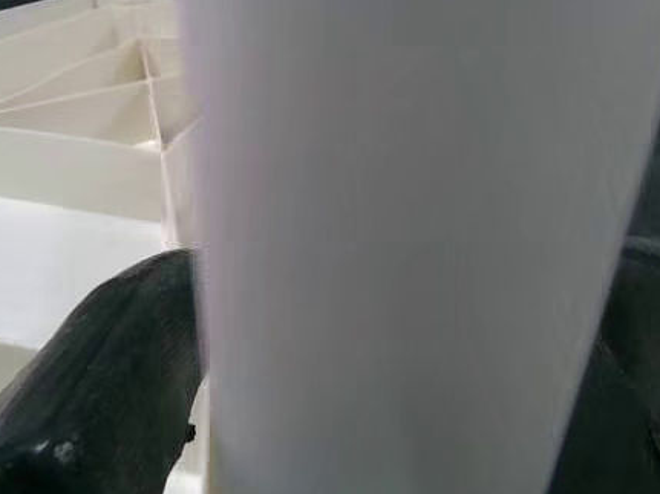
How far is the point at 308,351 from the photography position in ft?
0.200

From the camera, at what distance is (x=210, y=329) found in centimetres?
7.3

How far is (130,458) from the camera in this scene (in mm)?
68

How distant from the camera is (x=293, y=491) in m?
0.070

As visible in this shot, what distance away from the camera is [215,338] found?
0.235 feet

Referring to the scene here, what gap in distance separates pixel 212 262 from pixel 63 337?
0.018 m

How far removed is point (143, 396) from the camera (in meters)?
0.069

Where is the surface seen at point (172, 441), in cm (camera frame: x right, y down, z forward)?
(-1.9, 2.3, 7.6)

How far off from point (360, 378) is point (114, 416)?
0.025 meters

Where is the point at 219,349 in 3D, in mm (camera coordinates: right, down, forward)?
(-12, 12, 71)

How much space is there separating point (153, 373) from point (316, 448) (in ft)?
0.067

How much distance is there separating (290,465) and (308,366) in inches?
0.55

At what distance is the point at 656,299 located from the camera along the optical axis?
0.074 meters

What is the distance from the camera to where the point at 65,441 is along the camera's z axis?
2.33 inches

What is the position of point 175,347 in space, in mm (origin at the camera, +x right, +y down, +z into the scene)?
(-19, 12, 76)

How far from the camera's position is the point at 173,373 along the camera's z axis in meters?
0.076
